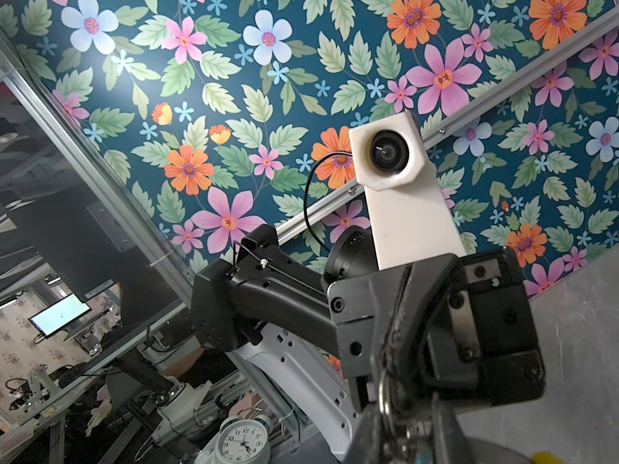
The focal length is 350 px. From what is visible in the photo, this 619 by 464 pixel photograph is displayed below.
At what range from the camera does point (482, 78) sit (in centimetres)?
62.5

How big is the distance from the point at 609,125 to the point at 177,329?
1.084 metres

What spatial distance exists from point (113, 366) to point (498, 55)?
3.533 ft

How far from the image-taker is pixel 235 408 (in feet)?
3.352

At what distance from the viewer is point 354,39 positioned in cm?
65.5

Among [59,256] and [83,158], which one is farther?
[59,256]

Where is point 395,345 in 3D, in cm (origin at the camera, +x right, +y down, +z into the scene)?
(2.7, 3.2, 10.5)

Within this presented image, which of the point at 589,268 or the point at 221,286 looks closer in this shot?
the point at 221,286

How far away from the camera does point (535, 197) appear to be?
665mm

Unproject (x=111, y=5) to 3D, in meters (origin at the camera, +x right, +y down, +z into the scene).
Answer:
(-0.327, -0.370, 0.714)

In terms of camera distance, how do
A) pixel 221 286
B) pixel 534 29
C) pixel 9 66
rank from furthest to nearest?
pixel 9 66, pixel 534 29, pixel 221 286

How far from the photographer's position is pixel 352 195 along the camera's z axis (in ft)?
2.285

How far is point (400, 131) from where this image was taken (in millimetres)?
169

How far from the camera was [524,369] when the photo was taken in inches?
5.65

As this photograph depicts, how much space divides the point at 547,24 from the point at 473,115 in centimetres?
22.3

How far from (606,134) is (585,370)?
1.568 ft

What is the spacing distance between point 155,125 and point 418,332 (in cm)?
74.3

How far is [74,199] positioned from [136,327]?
288mm

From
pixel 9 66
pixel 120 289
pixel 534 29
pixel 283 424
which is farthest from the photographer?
pixel 120 289

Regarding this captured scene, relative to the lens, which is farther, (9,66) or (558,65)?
(9,66)

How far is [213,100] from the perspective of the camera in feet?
2.382

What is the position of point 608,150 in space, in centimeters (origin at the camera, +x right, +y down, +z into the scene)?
(63.9, -16.5, 61.2)

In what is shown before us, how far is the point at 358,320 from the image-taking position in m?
0.187
